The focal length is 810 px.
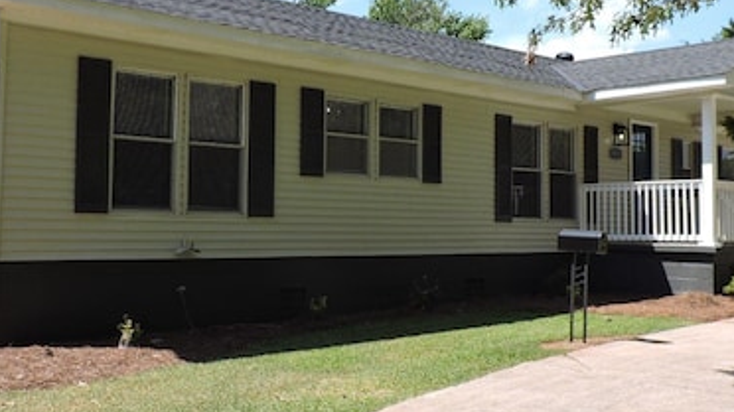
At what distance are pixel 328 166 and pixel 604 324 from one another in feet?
13.8

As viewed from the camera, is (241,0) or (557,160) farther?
(557,160)

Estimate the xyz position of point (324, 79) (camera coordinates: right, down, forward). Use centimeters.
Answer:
(-58, -173, 1099)

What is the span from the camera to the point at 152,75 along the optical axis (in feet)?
31.0

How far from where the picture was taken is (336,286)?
1113 centimetres

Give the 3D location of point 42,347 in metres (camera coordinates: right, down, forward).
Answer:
(-3.28, 1.43, 8.24)

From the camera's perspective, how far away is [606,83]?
13772 millimetres

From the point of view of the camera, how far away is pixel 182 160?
9.65 m

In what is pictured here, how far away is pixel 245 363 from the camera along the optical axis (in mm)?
7794

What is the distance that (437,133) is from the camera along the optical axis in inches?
482

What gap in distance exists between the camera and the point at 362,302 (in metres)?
11.4

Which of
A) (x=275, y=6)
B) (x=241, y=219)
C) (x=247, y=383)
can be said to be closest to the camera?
(x=247, y=383)

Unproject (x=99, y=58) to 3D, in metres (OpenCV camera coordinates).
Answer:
(-2.97, -1.65, 8.92)

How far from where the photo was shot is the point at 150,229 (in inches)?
369

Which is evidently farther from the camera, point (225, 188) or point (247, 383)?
point (225, 188)

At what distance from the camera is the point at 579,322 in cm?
1034

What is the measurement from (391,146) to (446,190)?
1231 mm

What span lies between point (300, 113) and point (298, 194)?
108cm

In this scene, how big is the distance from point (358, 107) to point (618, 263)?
5.52 m

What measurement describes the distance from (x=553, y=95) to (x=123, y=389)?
352 inches

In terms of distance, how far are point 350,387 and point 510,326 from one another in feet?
12.8

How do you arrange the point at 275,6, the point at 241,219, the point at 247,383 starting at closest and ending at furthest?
the point at 247,383, the point at 241,219, the point at 275,6

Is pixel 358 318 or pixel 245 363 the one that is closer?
pixel 245 363
